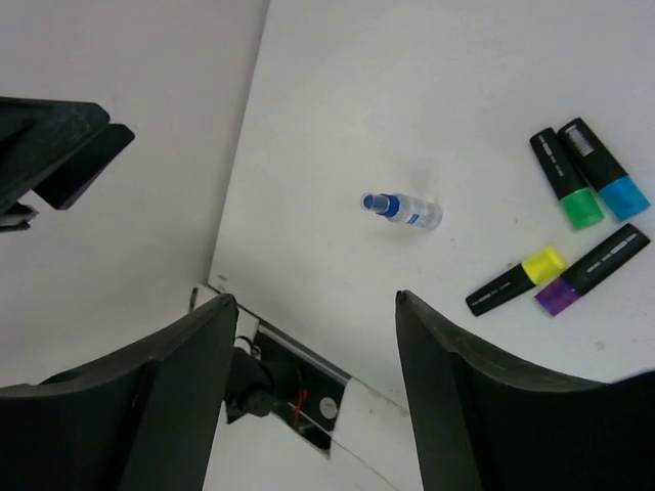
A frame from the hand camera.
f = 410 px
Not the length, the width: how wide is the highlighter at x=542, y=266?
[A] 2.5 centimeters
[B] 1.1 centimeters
[A] 2.5 centimeters
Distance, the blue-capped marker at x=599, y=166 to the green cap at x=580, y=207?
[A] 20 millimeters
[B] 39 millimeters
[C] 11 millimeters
[B] 39 millimeters
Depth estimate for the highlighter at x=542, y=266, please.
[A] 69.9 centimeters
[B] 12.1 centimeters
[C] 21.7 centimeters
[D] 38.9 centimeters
[D] 38.9 centimeters
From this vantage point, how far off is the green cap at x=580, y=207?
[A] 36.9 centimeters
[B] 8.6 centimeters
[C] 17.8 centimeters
[A] 36.9 centimeters
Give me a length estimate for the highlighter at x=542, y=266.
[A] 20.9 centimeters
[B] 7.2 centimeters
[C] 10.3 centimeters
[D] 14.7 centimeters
[C] 10.3 centimeters
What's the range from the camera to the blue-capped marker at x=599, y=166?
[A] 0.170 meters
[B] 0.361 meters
[B] 0.361 meters
